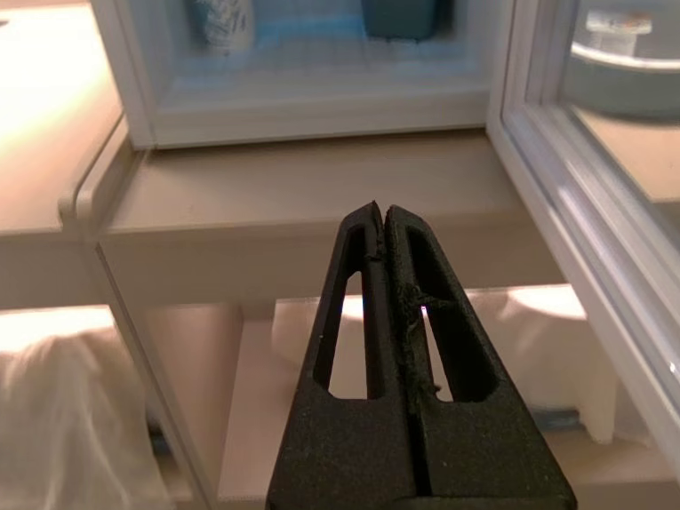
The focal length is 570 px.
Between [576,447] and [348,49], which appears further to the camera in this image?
[576,447]

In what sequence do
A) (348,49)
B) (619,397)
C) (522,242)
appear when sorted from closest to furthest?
(522,242)
(348,49)
(619,397)

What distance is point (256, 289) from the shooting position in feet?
1.776

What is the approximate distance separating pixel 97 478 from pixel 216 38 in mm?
622

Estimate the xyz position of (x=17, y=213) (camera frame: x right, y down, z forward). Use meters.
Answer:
(-0.291, -0.037, 0.512)

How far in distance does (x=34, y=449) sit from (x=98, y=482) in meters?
0.107

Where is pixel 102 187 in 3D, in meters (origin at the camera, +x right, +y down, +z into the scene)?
(-0.211, -0.059, 0.505)

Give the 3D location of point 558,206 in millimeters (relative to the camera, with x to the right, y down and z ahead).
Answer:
(148, -33, 393)

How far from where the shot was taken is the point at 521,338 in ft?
2.459

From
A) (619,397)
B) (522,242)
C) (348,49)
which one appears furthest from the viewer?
(619,397)

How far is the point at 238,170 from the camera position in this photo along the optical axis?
547mm

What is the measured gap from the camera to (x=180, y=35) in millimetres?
592

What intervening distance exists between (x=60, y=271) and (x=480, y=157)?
40.4cm

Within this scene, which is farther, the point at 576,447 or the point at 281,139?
the point at 576,447

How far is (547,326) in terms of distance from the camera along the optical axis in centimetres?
73.0

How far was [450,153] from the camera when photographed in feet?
1.810

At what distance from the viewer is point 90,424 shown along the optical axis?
0.795 meters

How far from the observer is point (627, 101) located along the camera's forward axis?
1.921 feet

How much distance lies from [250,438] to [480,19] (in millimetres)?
673

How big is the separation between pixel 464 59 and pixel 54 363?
653 millimetres

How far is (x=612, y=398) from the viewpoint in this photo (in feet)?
2.482

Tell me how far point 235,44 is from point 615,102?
0.407 metres

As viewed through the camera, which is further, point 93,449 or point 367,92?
point 93,449
